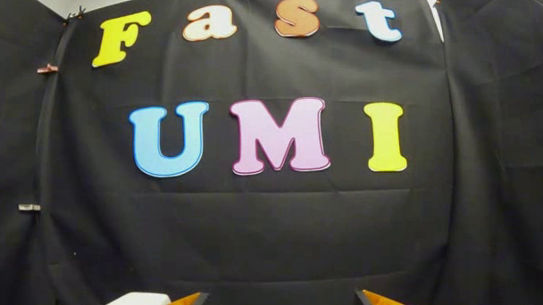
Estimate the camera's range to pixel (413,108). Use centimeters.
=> 111.6 cm
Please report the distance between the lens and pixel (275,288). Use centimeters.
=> 92.6 cm
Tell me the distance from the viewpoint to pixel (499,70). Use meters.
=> 0.847 m
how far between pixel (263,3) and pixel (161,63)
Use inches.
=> 23.5 in
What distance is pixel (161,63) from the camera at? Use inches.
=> 45.8 in
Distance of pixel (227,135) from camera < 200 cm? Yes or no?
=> yes
